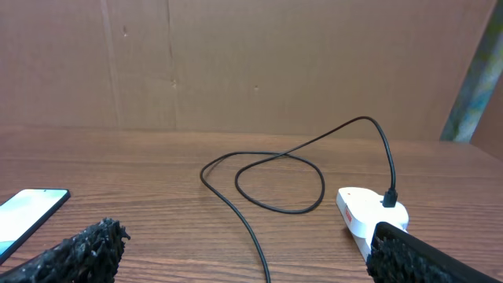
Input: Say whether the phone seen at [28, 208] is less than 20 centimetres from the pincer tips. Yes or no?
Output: no
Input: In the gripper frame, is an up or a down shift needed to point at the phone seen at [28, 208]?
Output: down
